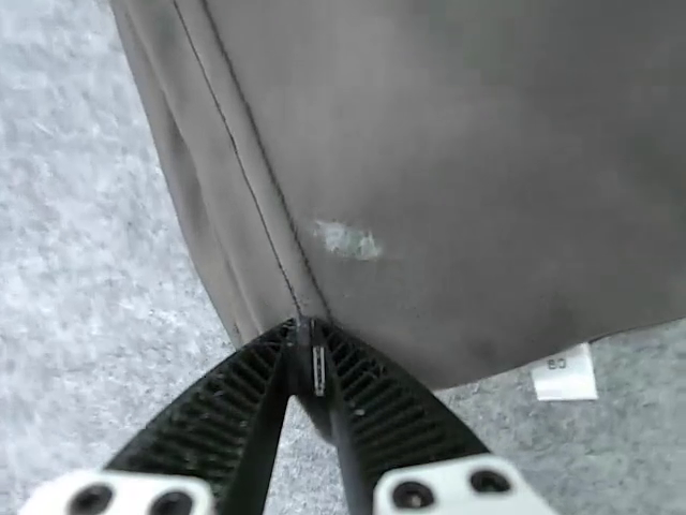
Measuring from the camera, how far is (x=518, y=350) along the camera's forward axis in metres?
0.138

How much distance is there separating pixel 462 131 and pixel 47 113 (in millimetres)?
107

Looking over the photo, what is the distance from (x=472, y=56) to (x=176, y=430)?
0.108 metres

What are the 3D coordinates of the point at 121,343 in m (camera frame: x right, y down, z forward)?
(-0.061, 0.027, 0.143)

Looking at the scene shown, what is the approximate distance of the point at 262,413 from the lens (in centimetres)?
9.6

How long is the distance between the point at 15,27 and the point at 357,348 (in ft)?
0.381

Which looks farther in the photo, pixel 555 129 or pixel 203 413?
pixel 555 129

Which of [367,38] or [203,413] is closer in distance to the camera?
[203,413]

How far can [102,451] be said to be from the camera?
0.152 meters

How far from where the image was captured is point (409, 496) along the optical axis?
0.074 meters

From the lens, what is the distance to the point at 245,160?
4.91 inches

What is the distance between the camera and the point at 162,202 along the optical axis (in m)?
0.133

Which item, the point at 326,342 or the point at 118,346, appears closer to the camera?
the point at 326,342

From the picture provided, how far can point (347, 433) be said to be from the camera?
9.0 cm

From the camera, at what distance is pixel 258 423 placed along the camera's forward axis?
93 mm

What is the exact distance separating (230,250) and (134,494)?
0.230 feet

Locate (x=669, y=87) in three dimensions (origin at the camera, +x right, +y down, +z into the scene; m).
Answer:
(0.086, -0.042, 0.123)
